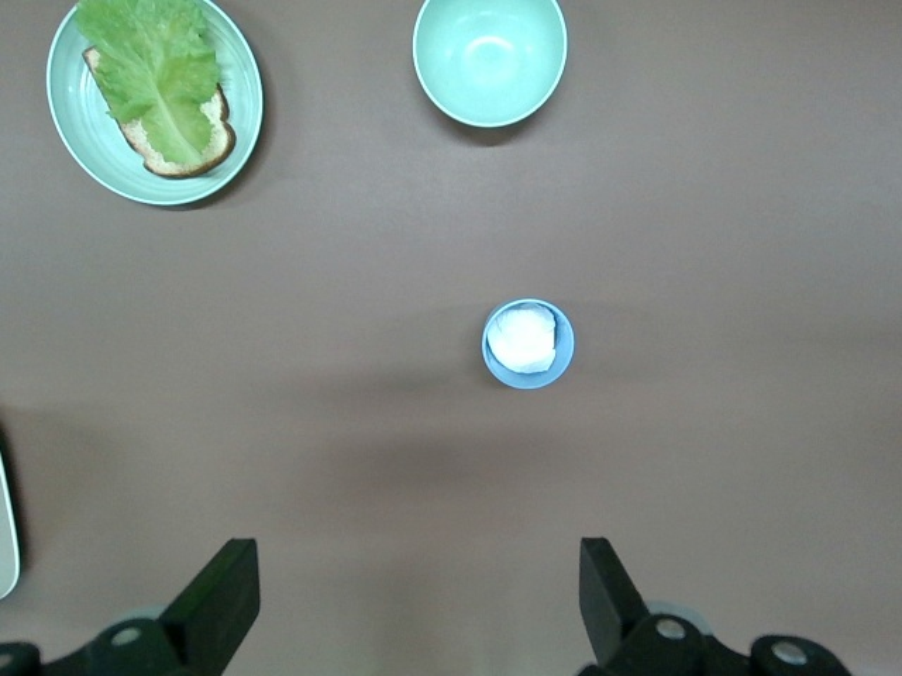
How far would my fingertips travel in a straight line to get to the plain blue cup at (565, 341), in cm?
37.6 cm, roughly.
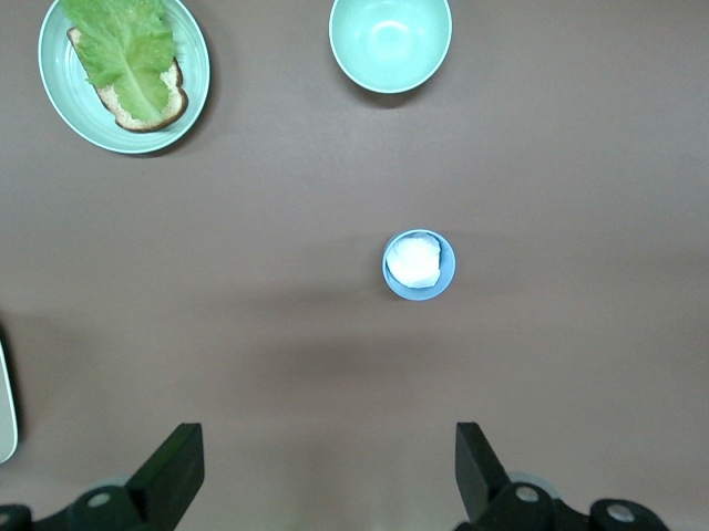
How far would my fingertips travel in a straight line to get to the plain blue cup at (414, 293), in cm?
37.0 cm, roughly.
